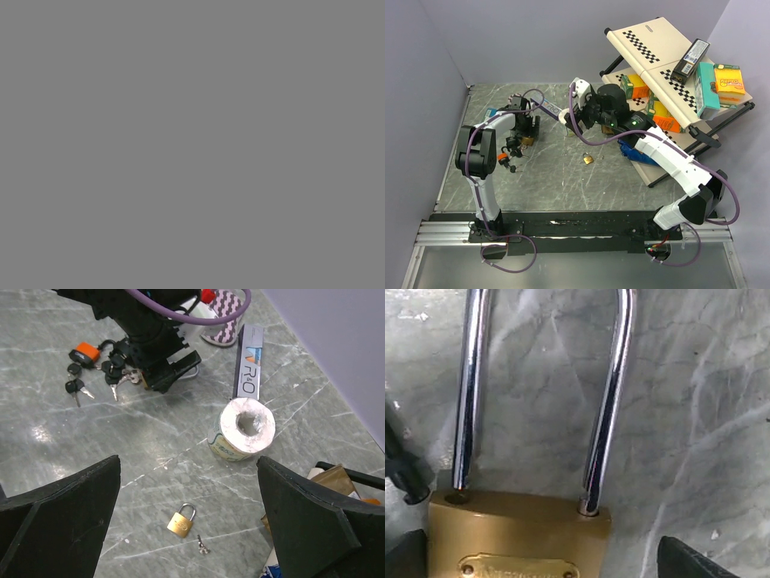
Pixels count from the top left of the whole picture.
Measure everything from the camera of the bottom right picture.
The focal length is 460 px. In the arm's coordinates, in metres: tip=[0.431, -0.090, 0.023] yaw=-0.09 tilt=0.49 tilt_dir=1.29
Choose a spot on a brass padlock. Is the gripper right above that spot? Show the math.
Brass padlock: pixel (517, 575)
Spot straight below the gripper: (541, 544)
Offset right in the picture ≈ -0.008 m
Offset up in the picture ≈ -0.007 m
Picture right, in the arm's axes = (cos(yaw), sin(yaw)) = (cos(-0.09), sin(-0.09)) = (0.996, -0.090)
Picture up, in the arm's axes = (-sin(yaw), cos(yaw)) = (0.090, 0.996)
Move = offset right × picture right + offset up × picture up = -0.008 × (0.996, -0.090) + (-0.007) × (0.090, 0.996) = (-0.009, -0.006) m
Target = tip + move = (0.431, -0.090) + (-0.009, -0.006) = (0.422, -0.096) m
Distance to move = √((-0.009)² + (-0.006)²) = 0.011 m
Lined up (within 0.02 m)? 0.011 < 0.02, so yes
